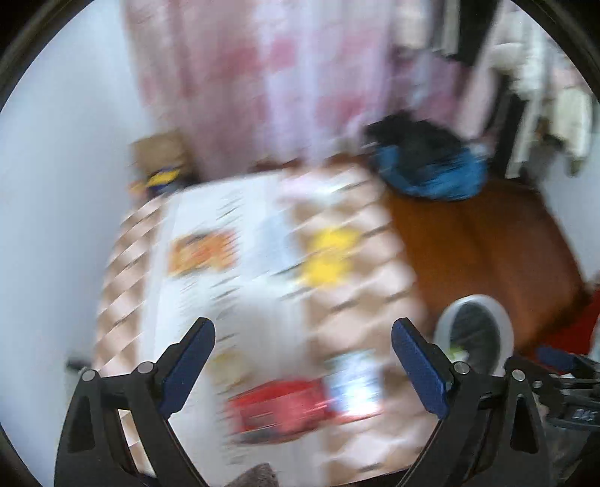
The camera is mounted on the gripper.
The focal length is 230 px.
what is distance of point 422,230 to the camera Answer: roughly 0.905 metres
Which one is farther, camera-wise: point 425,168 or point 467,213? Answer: point 467,213
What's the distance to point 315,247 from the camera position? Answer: roughly 0.357 metres
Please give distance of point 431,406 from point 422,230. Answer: roughly 0.983 metres
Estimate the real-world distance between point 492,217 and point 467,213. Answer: roughly 0.202 metres
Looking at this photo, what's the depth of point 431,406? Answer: roughly 0.061 metres
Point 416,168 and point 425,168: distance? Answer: roughly 0.037 metres
